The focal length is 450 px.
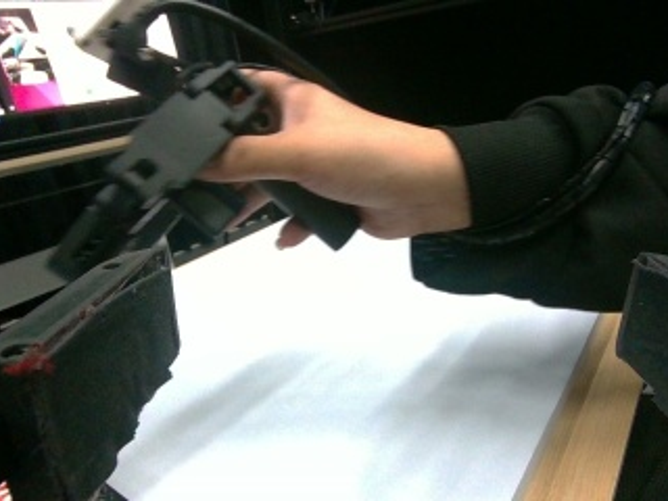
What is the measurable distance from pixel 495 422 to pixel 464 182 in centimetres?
16.3

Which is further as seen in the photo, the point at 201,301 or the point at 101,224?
the point at 201,301

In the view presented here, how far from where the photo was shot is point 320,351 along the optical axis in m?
0.394

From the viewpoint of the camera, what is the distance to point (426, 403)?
31.4 cm

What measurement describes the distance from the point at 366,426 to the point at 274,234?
1.467 feet

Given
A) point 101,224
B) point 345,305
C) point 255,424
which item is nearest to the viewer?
point 101,224

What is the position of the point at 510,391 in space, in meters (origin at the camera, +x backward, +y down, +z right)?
(-0.313, 0.099, 0.124)

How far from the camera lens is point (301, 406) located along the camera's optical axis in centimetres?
33.3

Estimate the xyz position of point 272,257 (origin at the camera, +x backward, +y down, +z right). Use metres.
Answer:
(-0.619, 0.010, -0.082)

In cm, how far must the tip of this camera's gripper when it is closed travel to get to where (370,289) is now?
38.5

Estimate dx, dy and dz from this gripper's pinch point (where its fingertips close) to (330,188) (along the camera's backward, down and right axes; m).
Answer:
(-0.114, -0.033, -0.016)

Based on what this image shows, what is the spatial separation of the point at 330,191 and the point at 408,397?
17.5 centimetres

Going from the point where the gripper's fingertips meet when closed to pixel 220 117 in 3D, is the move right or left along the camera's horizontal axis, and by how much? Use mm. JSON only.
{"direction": "left", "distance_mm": 67}

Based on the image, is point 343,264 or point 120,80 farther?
point 343,264

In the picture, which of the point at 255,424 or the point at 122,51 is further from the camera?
the point at 255,424

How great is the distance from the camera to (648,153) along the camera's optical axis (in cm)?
22.4

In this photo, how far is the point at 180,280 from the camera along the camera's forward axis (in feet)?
1.950

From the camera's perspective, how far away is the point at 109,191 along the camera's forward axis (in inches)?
7.82

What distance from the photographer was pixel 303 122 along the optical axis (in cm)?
23.0

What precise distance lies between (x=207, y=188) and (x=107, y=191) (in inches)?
1.77

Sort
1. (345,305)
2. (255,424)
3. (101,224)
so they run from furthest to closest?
1. (345,305)
2. (255,424)
3. (101,224)

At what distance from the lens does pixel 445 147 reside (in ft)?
0.741

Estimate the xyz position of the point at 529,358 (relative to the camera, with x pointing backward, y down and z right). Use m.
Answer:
(-0.342, 0.083, 0.151)

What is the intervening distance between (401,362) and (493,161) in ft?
0.646

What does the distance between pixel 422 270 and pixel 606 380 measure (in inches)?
6.60

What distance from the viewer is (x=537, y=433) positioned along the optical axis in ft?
0.900

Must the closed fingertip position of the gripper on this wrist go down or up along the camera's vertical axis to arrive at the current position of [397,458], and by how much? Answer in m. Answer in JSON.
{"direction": "down", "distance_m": 0.125}
